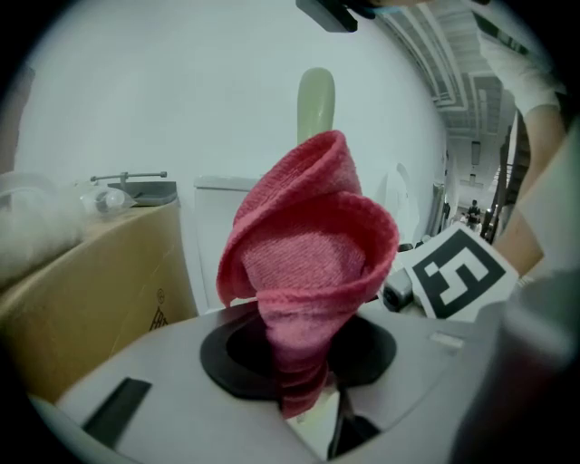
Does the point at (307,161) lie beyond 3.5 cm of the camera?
Yes.
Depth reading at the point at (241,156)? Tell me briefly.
Somewhere near 42.4 cm.
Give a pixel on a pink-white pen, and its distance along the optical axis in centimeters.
I can't see the pink-white pen here.
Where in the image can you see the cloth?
(308,254)
